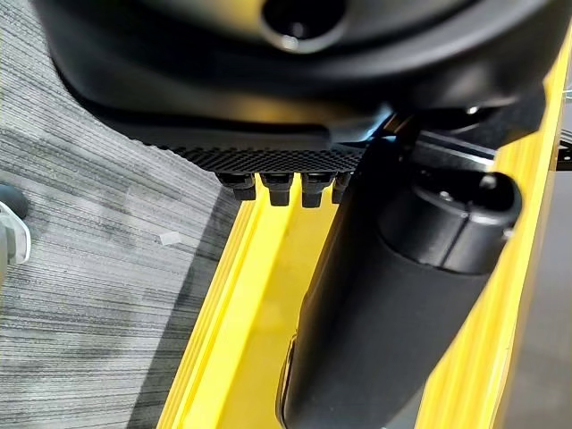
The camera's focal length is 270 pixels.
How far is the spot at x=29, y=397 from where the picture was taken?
0.467 m or so.
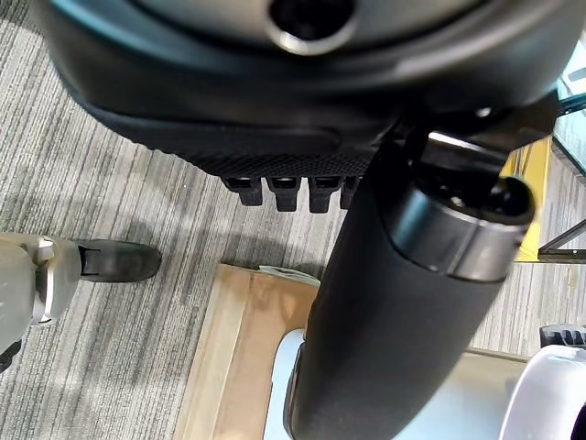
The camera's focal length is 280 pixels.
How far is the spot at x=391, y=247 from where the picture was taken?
0.066 m or so.
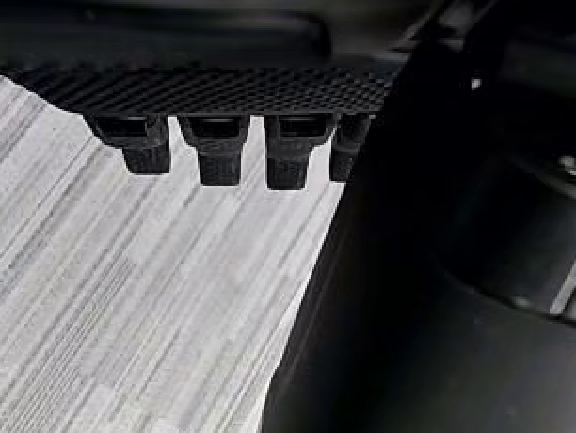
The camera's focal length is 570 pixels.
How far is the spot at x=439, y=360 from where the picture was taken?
0.068 m or so.
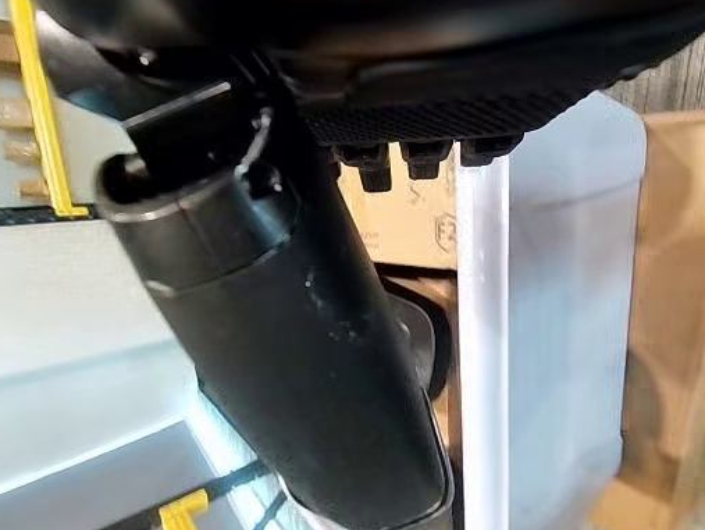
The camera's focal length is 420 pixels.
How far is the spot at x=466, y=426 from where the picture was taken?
0.308 m or so.
